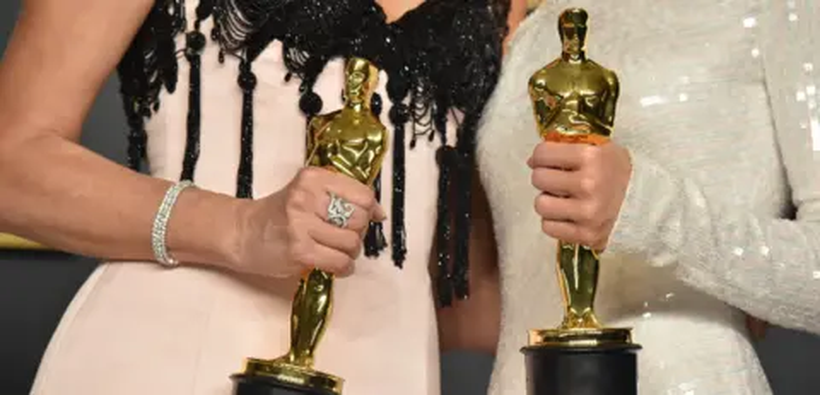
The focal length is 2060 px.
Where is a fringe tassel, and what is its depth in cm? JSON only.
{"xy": [398, 166], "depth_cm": 180.8}
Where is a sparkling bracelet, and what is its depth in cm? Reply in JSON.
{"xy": [163, 224], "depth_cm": 169.7}
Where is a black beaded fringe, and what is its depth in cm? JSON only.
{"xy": [246, 132], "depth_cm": 176.1}
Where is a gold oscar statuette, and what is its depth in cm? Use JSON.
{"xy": [576, 122], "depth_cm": 160.5}
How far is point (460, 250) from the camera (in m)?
1.889
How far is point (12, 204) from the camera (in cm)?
172.7
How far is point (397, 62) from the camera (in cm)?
179.6
